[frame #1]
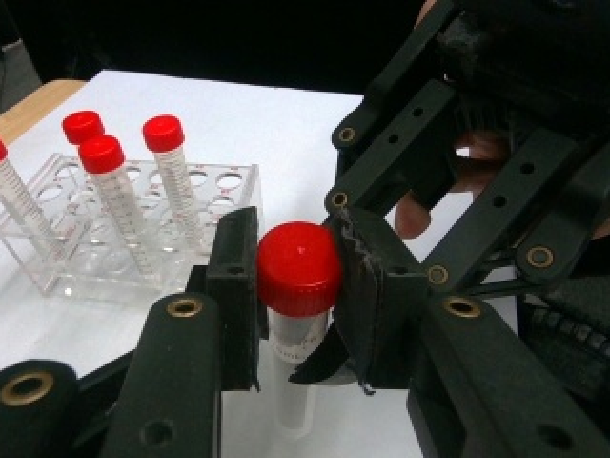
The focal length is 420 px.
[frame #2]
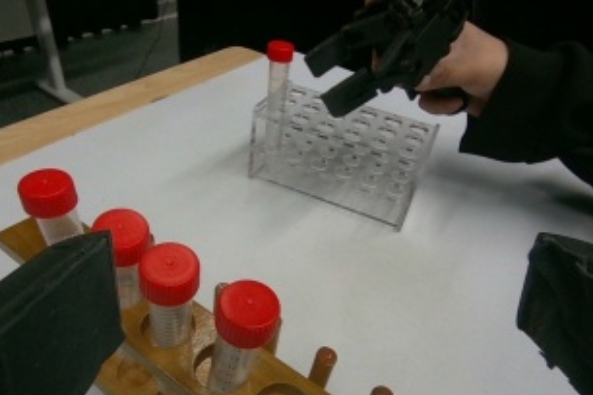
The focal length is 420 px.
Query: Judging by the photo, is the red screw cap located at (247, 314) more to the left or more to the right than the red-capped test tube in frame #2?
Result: Right
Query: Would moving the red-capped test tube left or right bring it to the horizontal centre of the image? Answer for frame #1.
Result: Right
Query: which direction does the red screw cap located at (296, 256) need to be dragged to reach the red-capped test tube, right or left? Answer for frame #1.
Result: Left
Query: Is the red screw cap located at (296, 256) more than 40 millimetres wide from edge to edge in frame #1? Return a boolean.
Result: False
